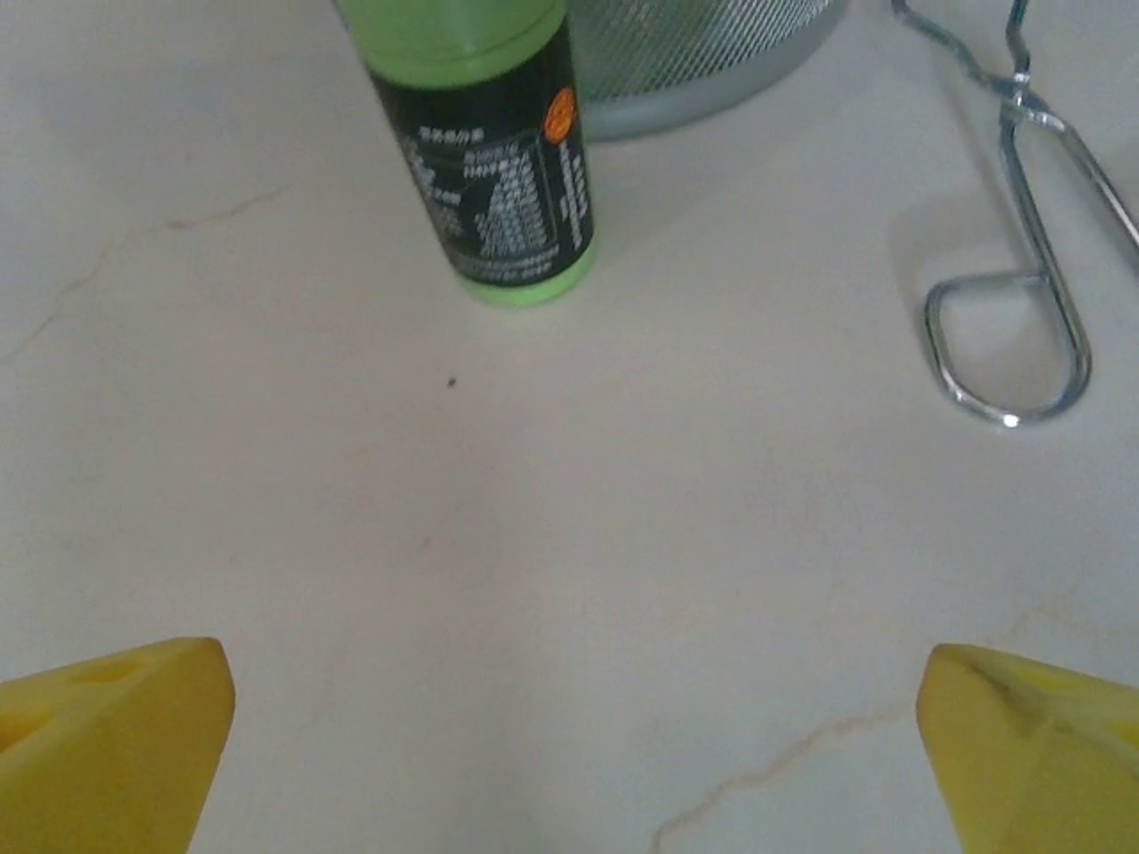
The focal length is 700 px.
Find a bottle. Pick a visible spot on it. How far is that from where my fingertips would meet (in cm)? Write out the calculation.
Where the fingertips would meet: at (576, 677), depth ≈ 9.4 cm
Bottle: at (472, 75), depth ≈ 14.6 cm
Ahead = object depth - fingertip depth = 14.6 - 9.4 = 5.2 cm
Right of the fingertips ≈ -2.1 cm
Down from the fingertips ≈ -10.8 cm
Straight-line distance = √(ahead² + right² + down²) = √(5.2² + (-2.1)² + (-10.8)²) = 12.2 cm
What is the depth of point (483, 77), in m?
0.147
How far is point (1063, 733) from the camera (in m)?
0.068
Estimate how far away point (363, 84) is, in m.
0.277
